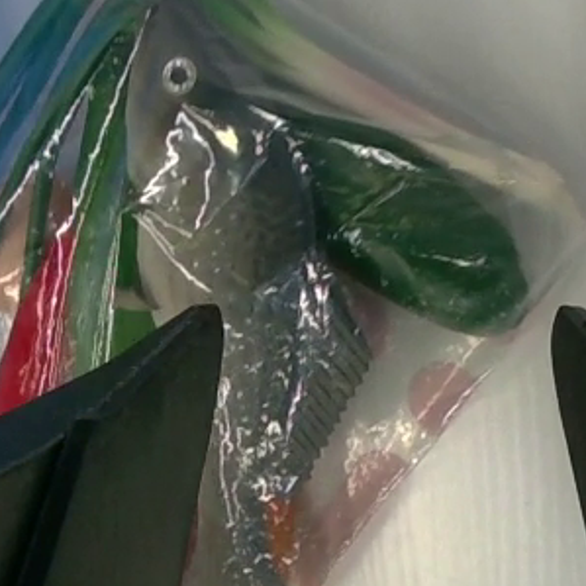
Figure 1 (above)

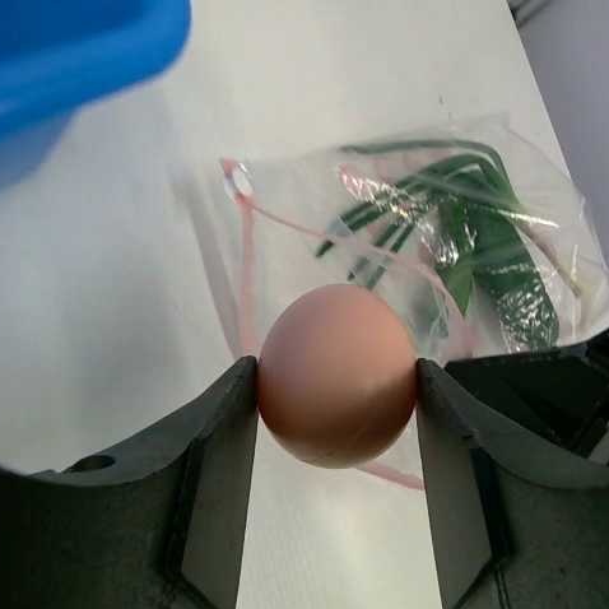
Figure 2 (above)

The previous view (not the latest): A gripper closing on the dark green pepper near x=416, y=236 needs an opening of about 4.2 centimeters.
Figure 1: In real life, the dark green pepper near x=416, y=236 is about 7.3 centimeters long.
